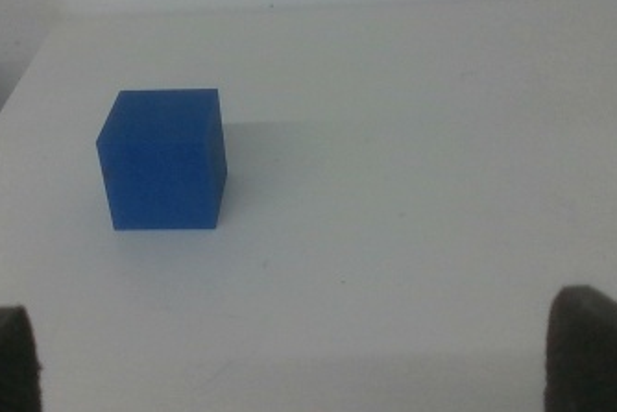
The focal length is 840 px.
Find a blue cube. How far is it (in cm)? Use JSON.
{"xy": [159, 141], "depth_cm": 36.3}
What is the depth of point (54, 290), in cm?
36.5
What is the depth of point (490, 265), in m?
0.360
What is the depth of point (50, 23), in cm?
64.8
